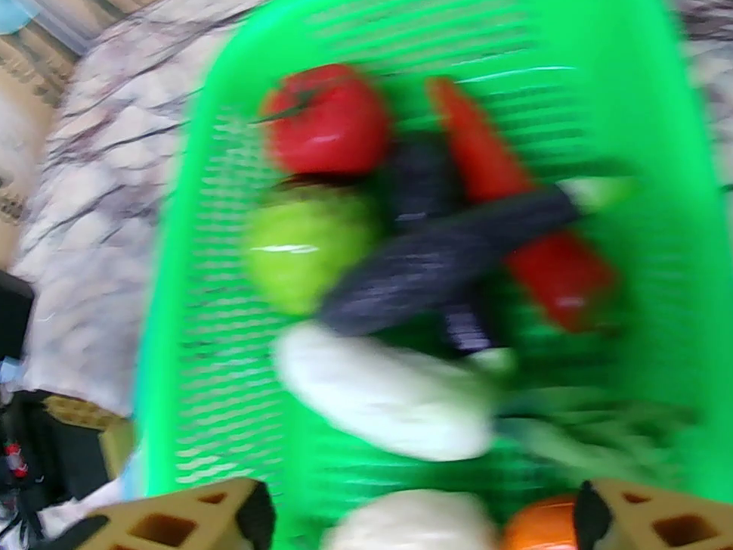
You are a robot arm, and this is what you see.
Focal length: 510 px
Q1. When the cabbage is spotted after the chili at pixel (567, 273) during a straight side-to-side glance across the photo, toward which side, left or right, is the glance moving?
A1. Left

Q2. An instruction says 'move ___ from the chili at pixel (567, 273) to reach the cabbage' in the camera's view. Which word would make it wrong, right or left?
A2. Right

